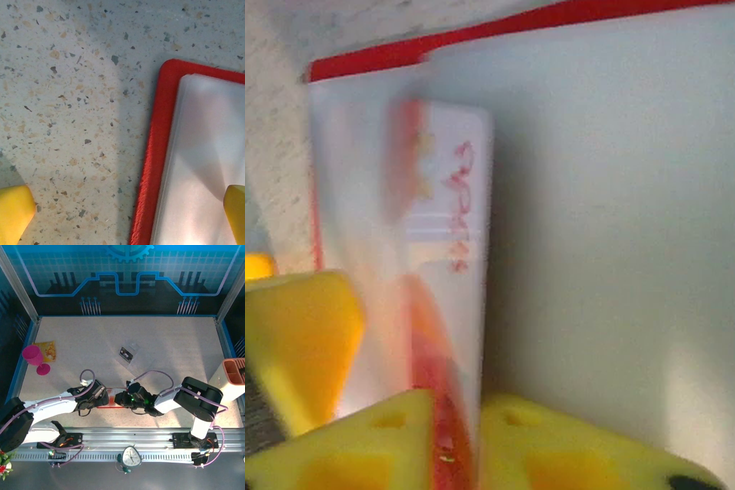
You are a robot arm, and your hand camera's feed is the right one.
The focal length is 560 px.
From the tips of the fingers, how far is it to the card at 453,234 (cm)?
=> 3.4
